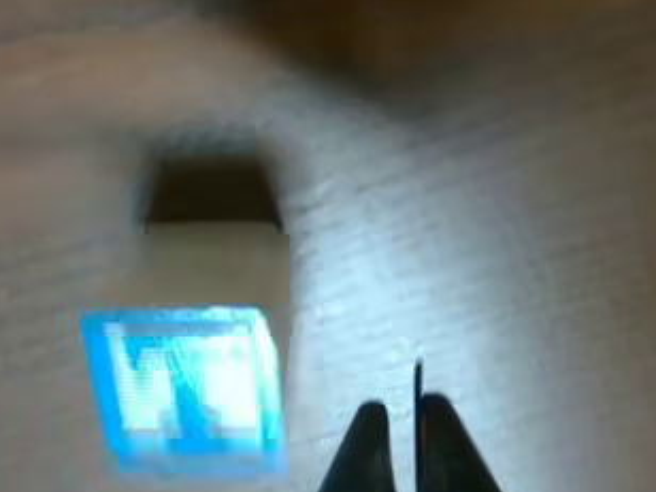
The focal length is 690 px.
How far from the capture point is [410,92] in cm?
12.6

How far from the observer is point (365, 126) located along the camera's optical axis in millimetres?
129

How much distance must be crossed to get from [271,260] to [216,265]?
11mm

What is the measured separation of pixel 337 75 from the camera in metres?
0.125

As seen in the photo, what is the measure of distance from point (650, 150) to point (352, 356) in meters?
0.075

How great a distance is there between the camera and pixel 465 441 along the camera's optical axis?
8.0 centimetres

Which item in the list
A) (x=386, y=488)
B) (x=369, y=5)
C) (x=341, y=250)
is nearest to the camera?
(x=386, y=488)

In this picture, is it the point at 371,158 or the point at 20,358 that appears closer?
the point at 371,158

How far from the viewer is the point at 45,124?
13.1 cm

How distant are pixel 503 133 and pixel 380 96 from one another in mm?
25

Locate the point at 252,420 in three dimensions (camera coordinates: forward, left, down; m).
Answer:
(0.135, 0.014, 0.033)

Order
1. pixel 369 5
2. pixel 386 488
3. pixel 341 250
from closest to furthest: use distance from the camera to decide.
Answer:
pixel 386 488
pixel 369 5
pixel 341 250

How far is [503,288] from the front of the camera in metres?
0.144

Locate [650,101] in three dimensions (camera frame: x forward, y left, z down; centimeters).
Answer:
(12.5, -6.1, -2.7)

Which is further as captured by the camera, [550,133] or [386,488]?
[550,133]

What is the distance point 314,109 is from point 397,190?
23mm

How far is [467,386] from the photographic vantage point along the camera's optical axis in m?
0.156

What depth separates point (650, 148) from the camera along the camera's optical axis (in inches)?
5.09

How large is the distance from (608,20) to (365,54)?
44 millimetres

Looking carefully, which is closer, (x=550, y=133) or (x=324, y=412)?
(x=550, y=133)

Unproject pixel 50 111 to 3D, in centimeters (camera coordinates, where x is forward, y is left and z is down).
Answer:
(13.0, 5.1, -2.5)

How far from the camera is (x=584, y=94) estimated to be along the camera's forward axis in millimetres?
125
